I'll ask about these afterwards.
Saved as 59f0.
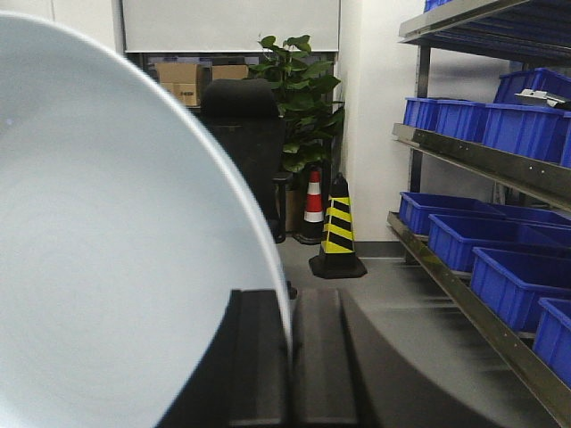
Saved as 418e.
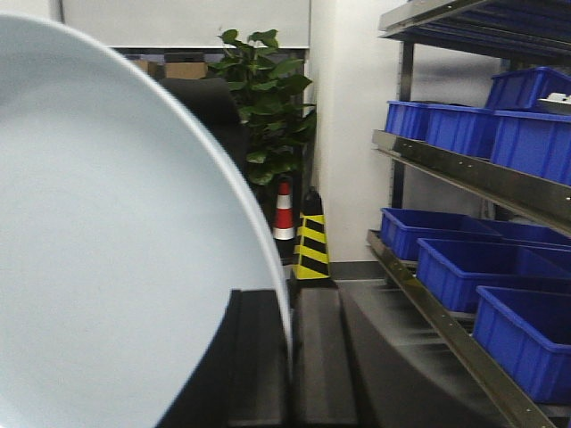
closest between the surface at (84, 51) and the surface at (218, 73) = The surface at (84, 51).
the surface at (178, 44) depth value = 311.3 centimeters.
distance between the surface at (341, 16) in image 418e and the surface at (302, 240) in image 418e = 116.3 centimeters.
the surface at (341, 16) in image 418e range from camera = 225.0 centimeters.
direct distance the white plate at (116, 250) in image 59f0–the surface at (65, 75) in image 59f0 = 5.9 centimeters.
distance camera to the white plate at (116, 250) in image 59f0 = 15.2 centimeters.
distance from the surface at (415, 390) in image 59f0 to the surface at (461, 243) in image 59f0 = 189.4 centimeters.
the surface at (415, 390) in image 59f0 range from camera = 7.1 centimeters.
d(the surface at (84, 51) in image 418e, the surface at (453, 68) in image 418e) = 250.1 centimeters.
